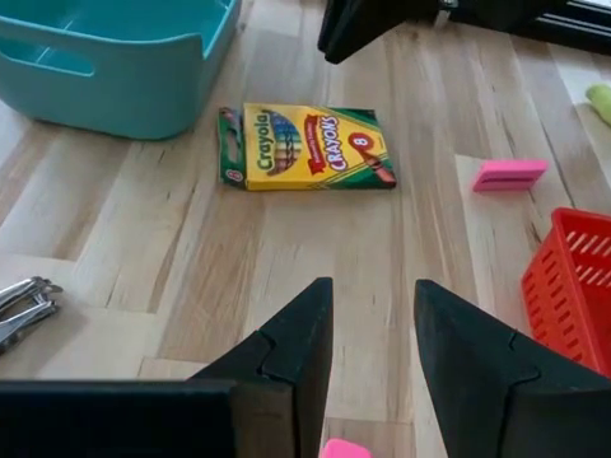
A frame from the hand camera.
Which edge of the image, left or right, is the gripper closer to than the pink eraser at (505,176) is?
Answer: left
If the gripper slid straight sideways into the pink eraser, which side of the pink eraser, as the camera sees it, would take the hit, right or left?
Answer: left
